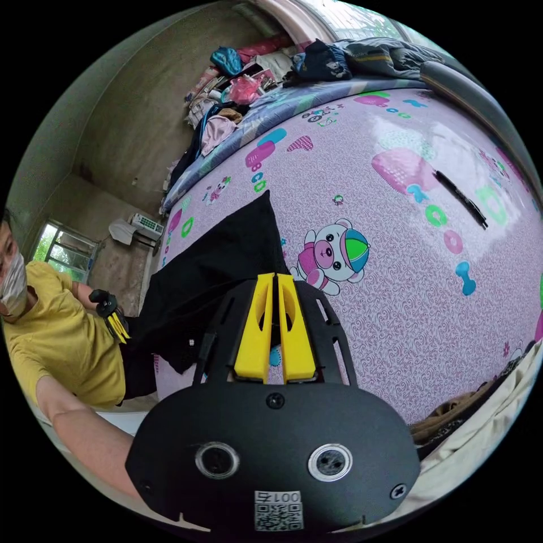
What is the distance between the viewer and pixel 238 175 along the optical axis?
1.609 ft

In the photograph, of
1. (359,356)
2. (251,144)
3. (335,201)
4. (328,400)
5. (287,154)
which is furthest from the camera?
(251,144)

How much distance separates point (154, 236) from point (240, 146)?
304.8 centimetres

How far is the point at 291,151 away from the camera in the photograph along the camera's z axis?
0.387 m

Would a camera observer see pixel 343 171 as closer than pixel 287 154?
Yes

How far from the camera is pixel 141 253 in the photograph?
8.767ft

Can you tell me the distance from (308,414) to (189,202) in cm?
83.8

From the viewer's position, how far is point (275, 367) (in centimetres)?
25.0

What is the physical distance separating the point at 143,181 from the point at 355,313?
3.673 metres

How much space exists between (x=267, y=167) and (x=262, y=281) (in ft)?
1.504

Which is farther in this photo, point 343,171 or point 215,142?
point 215,142

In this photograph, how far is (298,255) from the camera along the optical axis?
285 mm

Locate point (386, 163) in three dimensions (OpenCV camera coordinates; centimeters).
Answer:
(23.7, -23.8, 22.8)

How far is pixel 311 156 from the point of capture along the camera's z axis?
1.116ft

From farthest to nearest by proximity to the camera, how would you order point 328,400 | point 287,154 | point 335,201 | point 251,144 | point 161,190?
1. point 161,190
2. point 251,144
3. point 287,154
4. point 335,201
5. point 328,400

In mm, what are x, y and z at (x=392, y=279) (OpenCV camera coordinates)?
(173, 3, 192)

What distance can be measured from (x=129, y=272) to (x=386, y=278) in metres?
3.721

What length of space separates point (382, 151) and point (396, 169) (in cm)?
6.8

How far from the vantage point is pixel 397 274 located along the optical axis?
0.189 m

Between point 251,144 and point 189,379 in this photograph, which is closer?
point 189,379

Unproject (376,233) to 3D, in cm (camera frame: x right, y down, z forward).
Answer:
(16.7, -7.0, 21.9)

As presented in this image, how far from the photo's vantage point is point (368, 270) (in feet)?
0.705

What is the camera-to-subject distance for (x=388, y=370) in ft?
0.529
